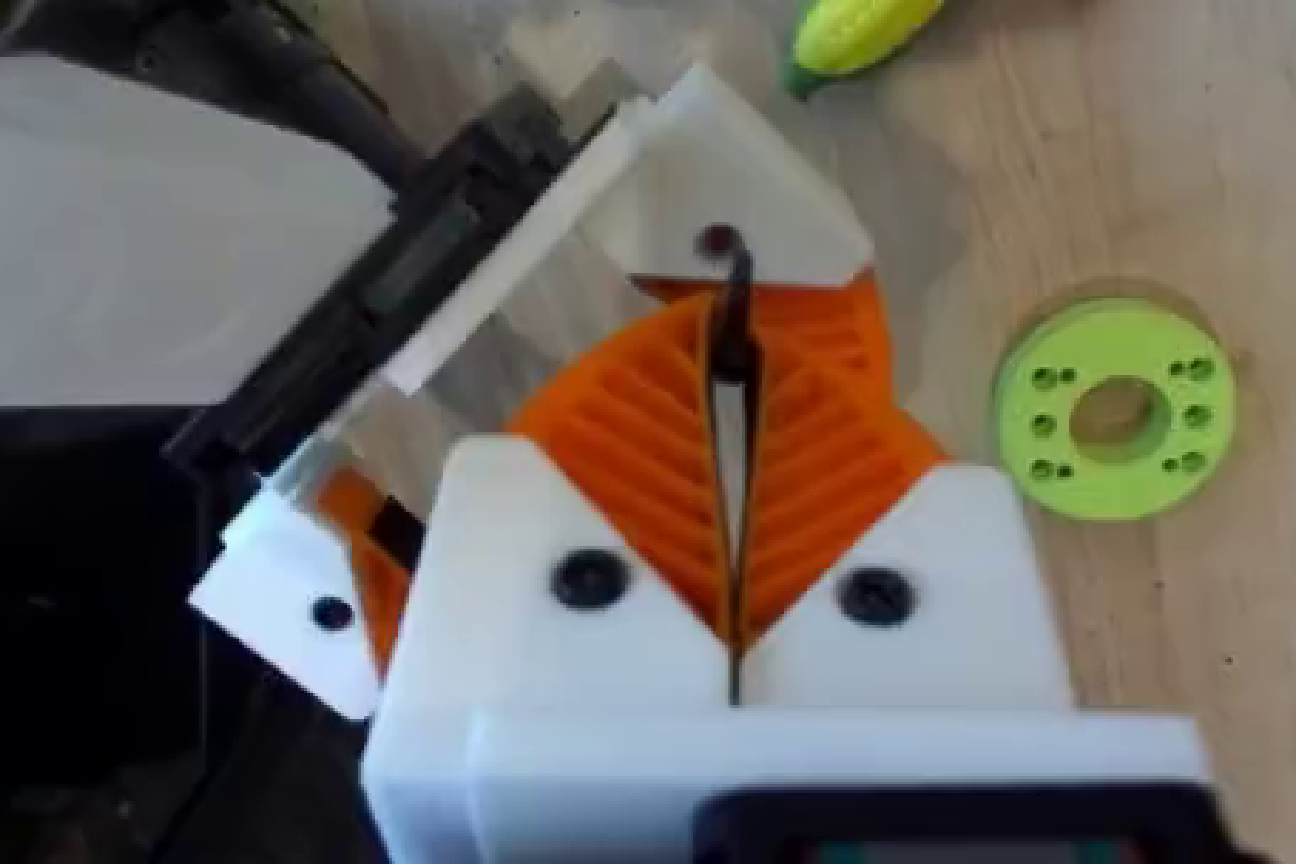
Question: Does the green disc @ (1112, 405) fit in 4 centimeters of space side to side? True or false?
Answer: False.

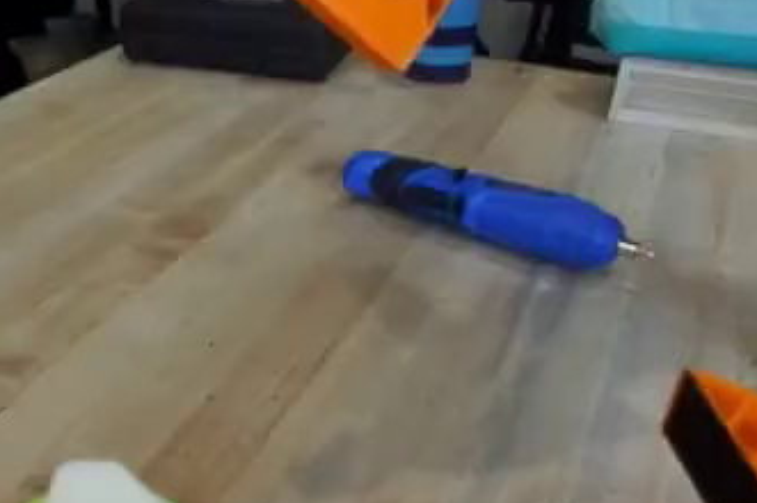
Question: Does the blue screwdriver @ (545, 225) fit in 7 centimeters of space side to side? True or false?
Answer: True.

